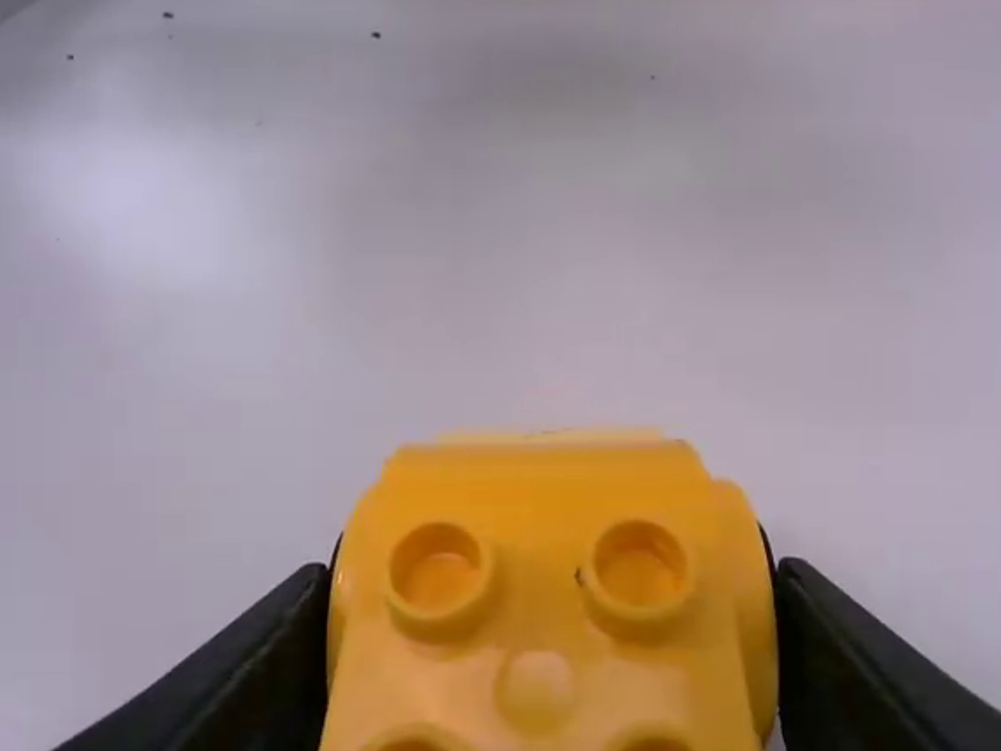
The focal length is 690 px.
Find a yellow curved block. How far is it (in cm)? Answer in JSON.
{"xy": [552, 597], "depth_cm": 7.1}
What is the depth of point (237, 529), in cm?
12.7
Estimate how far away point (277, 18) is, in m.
0.301
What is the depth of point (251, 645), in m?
0.069
